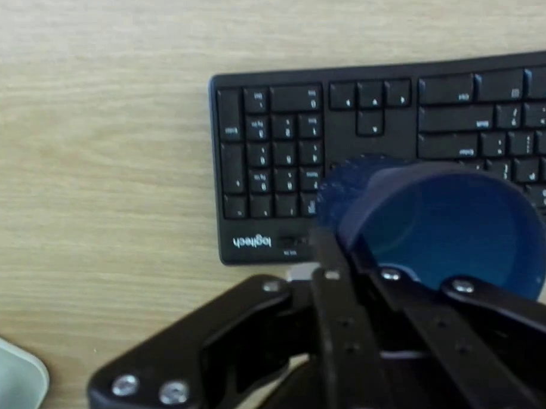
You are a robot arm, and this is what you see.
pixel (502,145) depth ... 32 centimetres
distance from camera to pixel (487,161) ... 32 centimetres
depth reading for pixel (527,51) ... 32 centimetres
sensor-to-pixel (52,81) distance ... 33 centimetres
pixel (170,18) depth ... 32 centimetres
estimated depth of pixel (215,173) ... 32 centimetres
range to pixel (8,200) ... 35 centimetres
